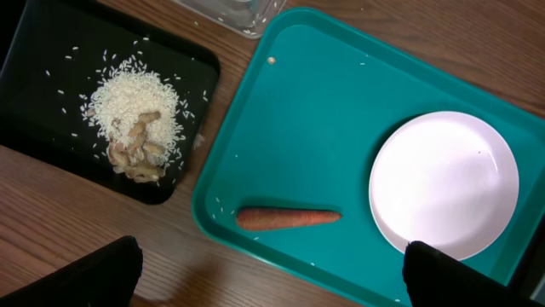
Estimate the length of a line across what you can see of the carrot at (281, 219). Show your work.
Physical size: about 12.5 cm
Edge pixels: (237, 219), (338, 219)
Apparent size = 338 - 237 = 101 px
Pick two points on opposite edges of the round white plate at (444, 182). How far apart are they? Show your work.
Physical size: about 19.1 cm
Edge pixels: (371, 174), (517, 194)
Apparent size = sqrt((517 - 371)^2 + (194 - 174)^2) = 147 px
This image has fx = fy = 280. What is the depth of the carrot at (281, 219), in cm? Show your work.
Distance from the camera = focal length * physical size / apparent size = 280 * 12.5 / 101 = 34.7 cm
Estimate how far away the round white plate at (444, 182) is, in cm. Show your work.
Distance from the camera = focal length * physical size / apparent size = 280 * 19.1 / 147 = 36.4 cm
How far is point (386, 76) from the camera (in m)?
0.34
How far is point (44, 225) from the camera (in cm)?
34.8
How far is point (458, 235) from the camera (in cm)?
35.8
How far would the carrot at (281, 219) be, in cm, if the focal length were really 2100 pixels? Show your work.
Distance from the camera = focal length * physical size / apparent size = 2100 * 12.5 / 101 = 259.9 cm
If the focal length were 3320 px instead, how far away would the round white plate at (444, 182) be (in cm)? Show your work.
Distance from the camera = focal length * physical size / apparent size = 3320 * 19.1 / 147 = 431.4 cm
